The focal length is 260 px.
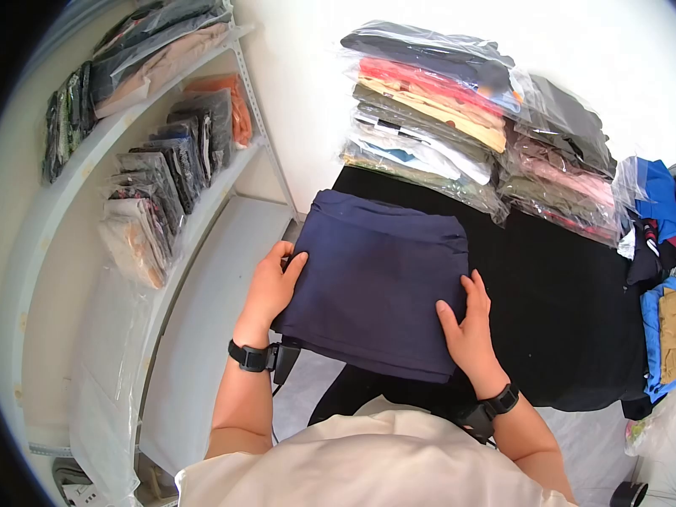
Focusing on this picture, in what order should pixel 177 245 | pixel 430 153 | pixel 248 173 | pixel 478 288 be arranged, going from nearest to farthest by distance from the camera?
pixel 478 288 → pixel 430 153 → pixel 177 245 → pixel 248 173

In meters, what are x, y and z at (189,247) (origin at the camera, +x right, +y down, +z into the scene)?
(-0.422, -0.021, 0.649)

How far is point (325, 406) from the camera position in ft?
1.67

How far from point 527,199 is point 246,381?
605mm

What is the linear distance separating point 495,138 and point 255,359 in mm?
510

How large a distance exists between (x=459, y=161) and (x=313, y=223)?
298mm

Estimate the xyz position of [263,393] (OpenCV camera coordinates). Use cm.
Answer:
(-11.2, 19.7, 32.3)

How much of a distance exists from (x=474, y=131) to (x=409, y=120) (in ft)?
0.38

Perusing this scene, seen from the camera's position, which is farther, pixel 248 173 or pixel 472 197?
pixel 248 173

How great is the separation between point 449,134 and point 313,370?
99.0cm

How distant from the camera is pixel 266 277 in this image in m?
0.35

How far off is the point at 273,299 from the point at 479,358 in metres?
0.29

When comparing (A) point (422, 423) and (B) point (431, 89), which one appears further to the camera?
(B) point (431, 89)

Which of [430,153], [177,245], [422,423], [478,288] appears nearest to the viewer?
[422,423]

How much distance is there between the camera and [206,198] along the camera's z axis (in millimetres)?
724

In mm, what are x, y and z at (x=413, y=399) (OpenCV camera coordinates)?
(148, 302, 461)

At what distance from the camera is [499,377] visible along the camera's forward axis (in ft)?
0.90

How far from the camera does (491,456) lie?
0.18 meters

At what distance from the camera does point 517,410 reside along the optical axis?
0.25 metres

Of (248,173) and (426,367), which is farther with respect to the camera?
(248,173)

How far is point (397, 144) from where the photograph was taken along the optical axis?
0.45 m

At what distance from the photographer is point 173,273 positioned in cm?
60.4

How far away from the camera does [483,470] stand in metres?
0.17
